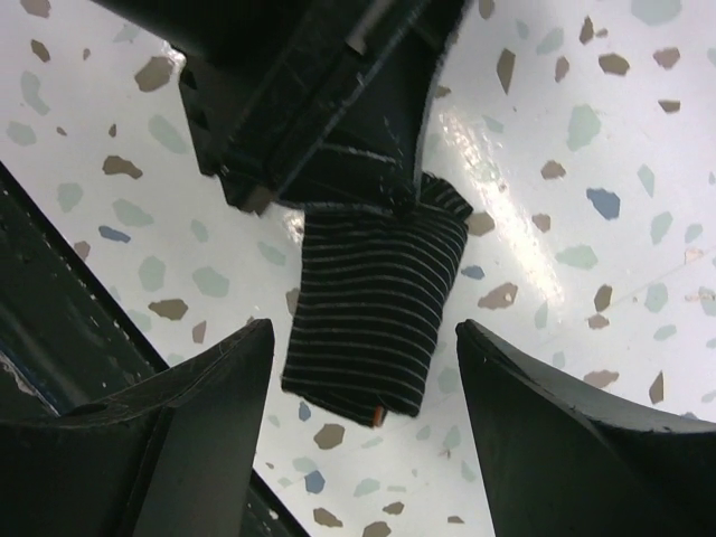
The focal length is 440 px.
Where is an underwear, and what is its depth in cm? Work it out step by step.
Pixel: (376, 297)
Edges: (301, 274), (442, 313)
Apparent span = √((442 − 301)² + (313 − 274)²) = 146 px
Actual span ≈ 6.2 cm
Distance from the camera = focal length × actual span / apparent span = 440 × 6.2 / 146 = 18.7 cm
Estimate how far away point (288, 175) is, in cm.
11.5
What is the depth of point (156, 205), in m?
0.216
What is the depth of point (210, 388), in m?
0.091
